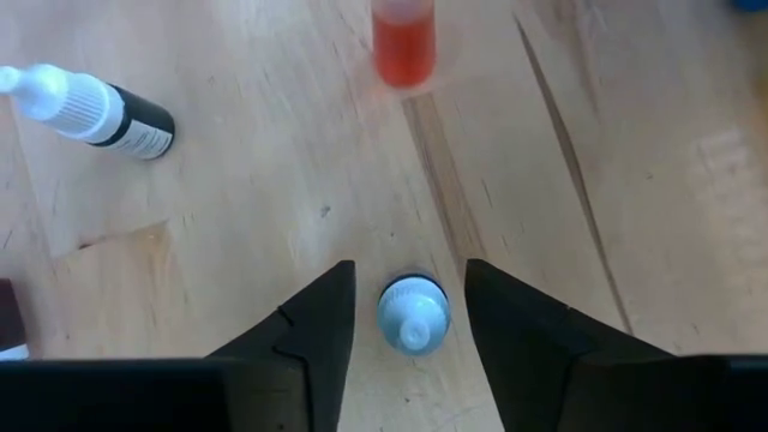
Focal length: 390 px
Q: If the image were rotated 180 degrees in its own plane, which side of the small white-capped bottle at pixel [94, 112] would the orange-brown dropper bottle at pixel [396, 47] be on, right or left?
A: Left
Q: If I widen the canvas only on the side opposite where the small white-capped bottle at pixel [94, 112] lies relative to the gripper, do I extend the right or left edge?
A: Right
